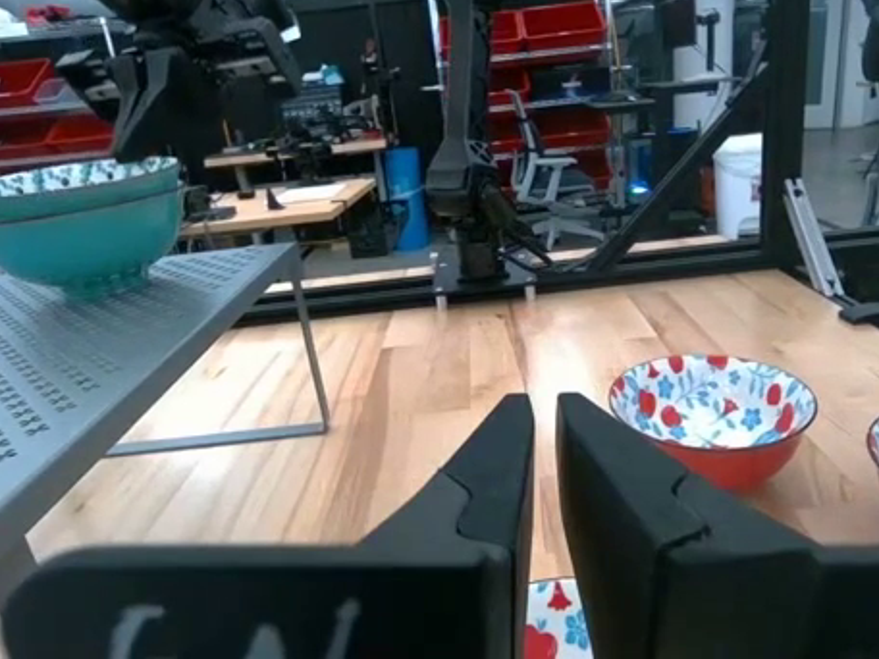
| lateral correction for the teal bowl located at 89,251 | left 23 cm |
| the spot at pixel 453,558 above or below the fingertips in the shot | below |
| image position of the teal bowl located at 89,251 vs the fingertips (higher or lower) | higher |
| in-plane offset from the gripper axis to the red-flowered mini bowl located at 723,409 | right 15 cm; down 15 cm |
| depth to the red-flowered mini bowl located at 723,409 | 42 cm |
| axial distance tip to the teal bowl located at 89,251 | 24 cm |
